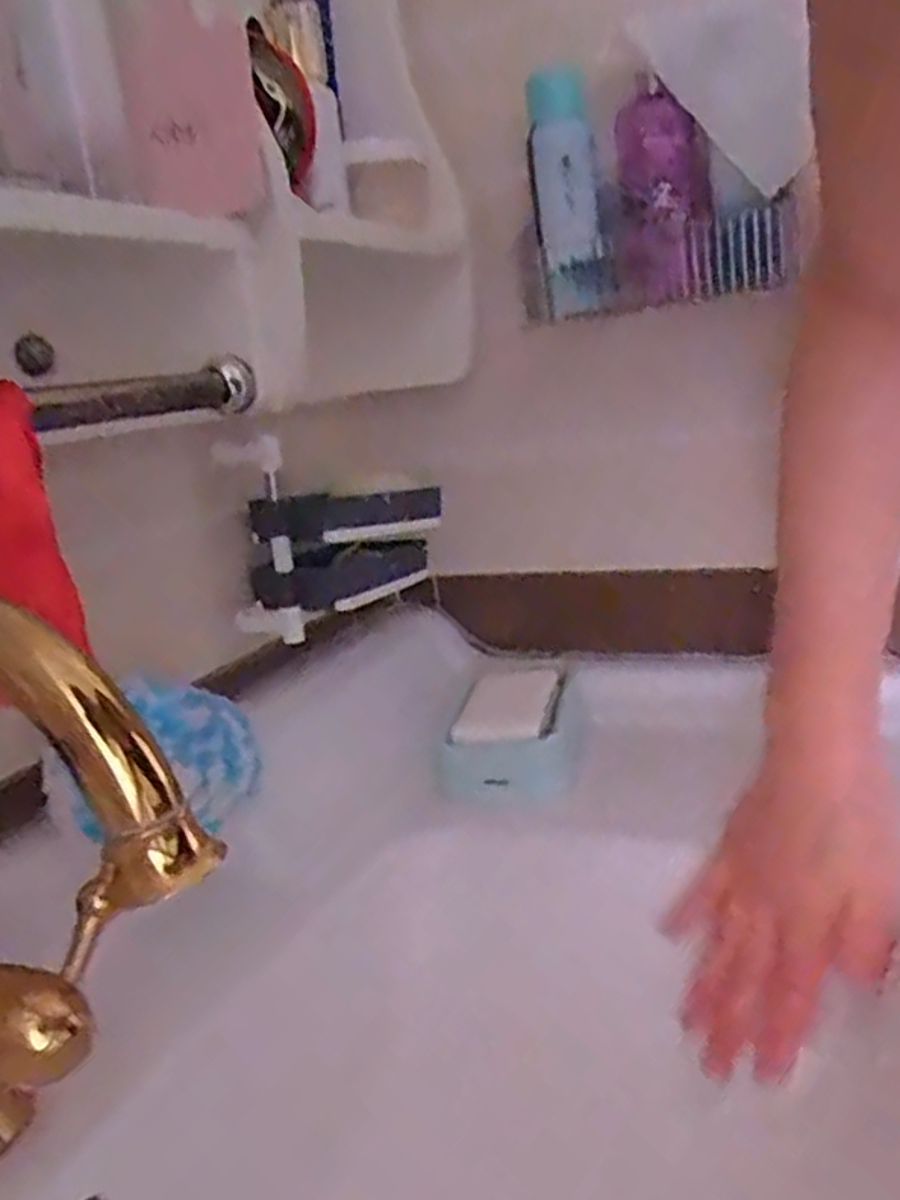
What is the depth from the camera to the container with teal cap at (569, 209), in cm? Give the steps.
Opposite edges: (547, 68), (581, 315)
Actual span across the line of sight: about 16.2 cm
Apparent span = sqrt((581 - 547)^2 + (315 - 68)^2) = 249 px
Focal length: about 930 px
Depth = focal length * actual span / apparent span = 930 * 16.2 / 249 = 60.5 cm
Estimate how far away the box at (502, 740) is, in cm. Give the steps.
Opposite edges: (441, 744), (581, 744)
Actual span across the line of sight: about 9.5 cm
Apparent span = 581 - 441 = 140 px
Depth = focal length * actual span / apparent span = 930 * 9.5 / 140 = 63.1 cm
